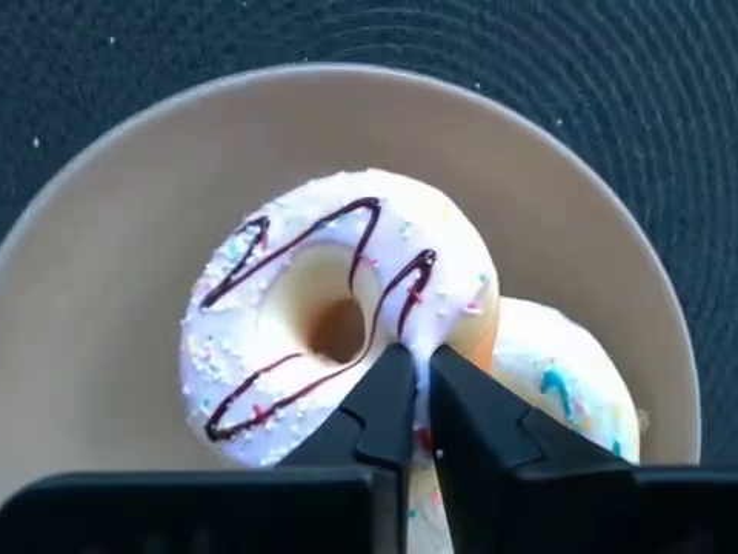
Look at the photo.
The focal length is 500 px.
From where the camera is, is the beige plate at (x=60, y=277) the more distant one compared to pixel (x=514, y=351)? Yes
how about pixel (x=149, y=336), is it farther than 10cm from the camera Yes
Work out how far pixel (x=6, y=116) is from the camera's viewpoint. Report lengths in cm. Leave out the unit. 15.3
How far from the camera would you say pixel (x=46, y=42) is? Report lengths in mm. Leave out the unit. 152
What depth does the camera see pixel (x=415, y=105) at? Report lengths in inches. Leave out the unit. 5.7
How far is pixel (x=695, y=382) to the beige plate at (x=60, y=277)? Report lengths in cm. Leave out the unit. 19.2
